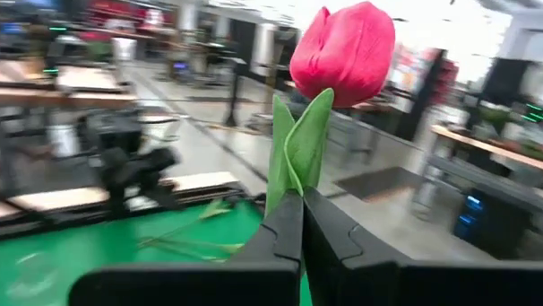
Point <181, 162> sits 119.7 inches from the camera.
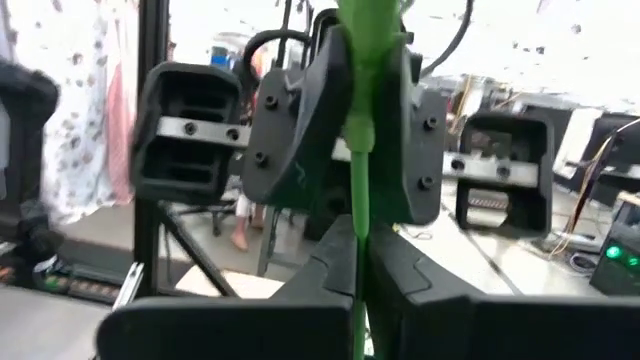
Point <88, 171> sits 102.7 inches from the camera.
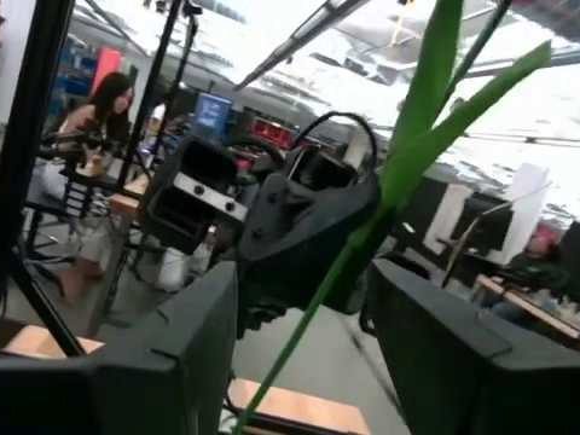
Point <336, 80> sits 199.5 inches from the camera.
